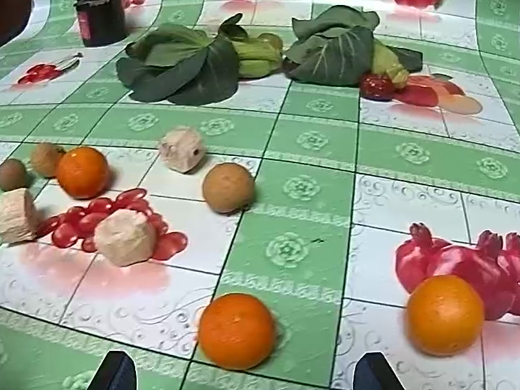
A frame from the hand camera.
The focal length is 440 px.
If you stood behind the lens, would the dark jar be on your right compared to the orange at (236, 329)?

no

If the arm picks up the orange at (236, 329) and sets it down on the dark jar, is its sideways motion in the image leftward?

yes

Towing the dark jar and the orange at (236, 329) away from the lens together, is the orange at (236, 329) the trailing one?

yes

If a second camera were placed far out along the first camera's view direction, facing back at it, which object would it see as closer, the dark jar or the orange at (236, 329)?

the dark jar

